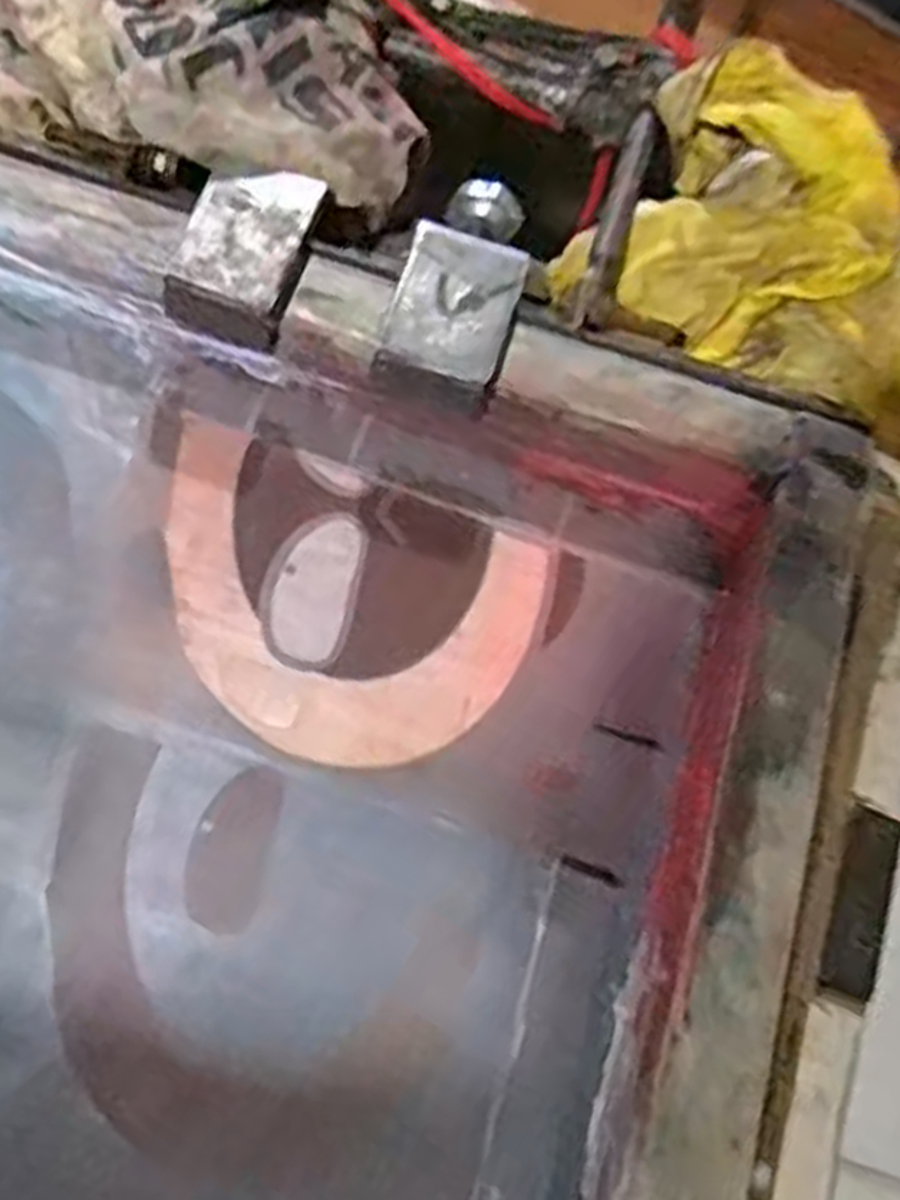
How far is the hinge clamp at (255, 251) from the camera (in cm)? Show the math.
Edges: (282, 172), (220, 340)
Physical size ≈ 8.1 cm
Apparent size = √((282 - 220)² + (340 - 172)²) = 179 px
Focal length ≈ 1130 px
Distance from the camera = focal length · physical size / apparent size = 1130 · 8.1 / 179 = 51.1 cm
